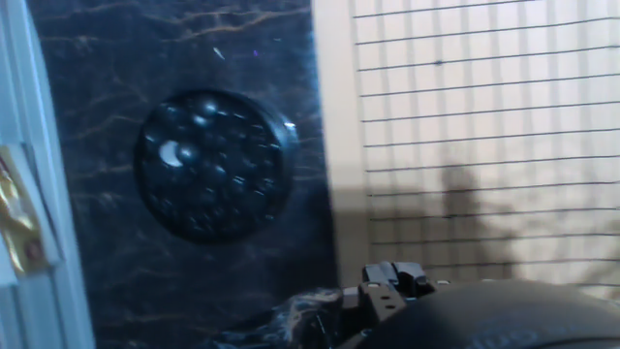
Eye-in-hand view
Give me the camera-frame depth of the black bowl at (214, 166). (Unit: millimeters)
371 millimeters

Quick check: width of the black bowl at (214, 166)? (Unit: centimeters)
13.2 centimeters

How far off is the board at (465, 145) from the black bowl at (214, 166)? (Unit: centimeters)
22.0 centimeters

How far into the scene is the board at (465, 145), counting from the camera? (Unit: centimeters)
39.0 centimeters

